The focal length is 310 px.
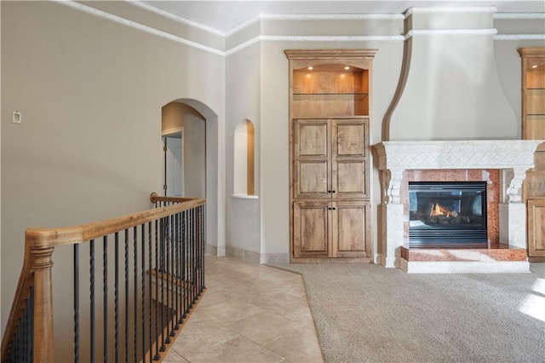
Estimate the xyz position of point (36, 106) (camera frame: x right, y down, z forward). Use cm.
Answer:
(-241, -77, 311)

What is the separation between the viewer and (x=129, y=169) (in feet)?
12.9

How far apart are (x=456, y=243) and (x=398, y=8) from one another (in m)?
3.33

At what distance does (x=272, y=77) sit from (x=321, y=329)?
3321 millimetres

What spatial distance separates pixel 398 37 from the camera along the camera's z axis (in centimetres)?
433

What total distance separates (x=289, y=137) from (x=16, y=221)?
10.5 ft

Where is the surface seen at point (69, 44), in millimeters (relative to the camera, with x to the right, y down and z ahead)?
(-2238, -1506, 3369)

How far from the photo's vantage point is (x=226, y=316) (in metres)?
2.62

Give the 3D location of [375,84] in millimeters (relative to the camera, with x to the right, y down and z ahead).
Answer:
(1479, -1381, 4371)

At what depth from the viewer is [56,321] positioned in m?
3.21

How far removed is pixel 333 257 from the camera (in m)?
4.29

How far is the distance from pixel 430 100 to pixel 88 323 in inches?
205

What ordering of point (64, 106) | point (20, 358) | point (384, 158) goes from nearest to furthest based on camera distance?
point (20, 358) → point (64, 106) → point (384, 158)

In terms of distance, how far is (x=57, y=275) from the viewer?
3213mm

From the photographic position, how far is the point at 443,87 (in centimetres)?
415

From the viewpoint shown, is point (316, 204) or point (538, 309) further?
point (316, 204)

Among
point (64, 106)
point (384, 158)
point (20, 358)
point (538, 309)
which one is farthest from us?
point (384, 158)

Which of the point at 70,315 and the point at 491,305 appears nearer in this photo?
the point at 491,305

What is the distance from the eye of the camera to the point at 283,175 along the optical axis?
435cm

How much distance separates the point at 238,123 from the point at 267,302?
8.92ft

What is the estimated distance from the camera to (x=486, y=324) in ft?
8.01

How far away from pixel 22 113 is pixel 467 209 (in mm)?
5462
